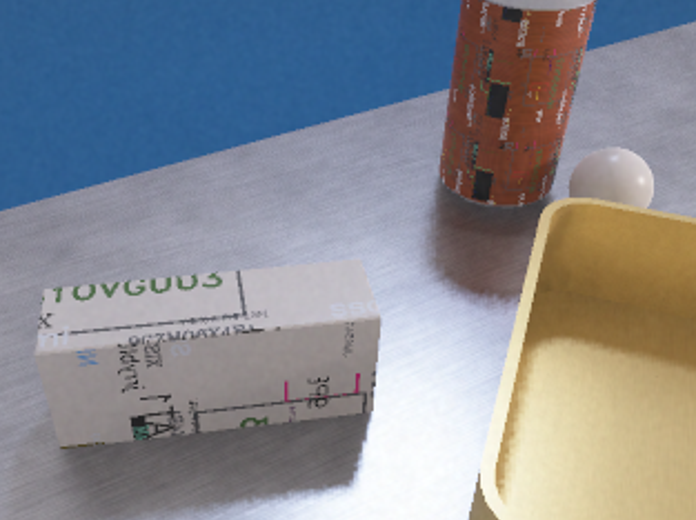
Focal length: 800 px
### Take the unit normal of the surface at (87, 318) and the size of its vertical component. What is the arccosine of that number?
About 0°.

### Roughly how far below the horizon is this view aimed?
About 39°.

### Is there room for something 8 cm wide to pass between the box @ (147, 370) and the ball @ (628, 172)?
Yes.

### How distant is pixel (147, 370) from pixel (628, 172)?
About 27 cm.

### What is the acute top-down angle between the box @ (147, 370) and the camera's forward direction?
About 76°.

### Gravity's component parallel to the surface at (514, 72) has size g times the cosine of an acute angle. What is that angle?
About 0°.

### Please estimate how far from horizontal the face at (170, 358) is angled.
About 90°.

